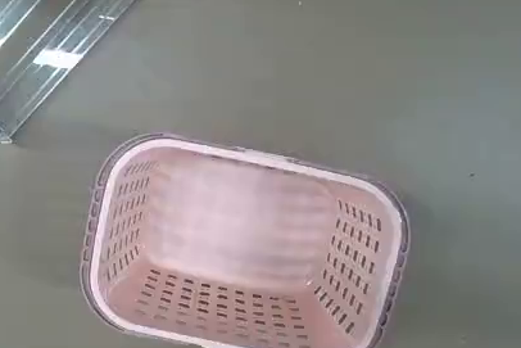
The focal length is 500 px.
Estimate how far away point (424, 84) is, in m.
0.609
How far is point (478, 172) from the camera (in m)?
0.623
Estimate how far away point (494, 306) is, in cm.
64.9
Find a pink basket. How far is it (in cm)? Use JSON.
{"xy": [261, 256], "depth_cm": 64.7}
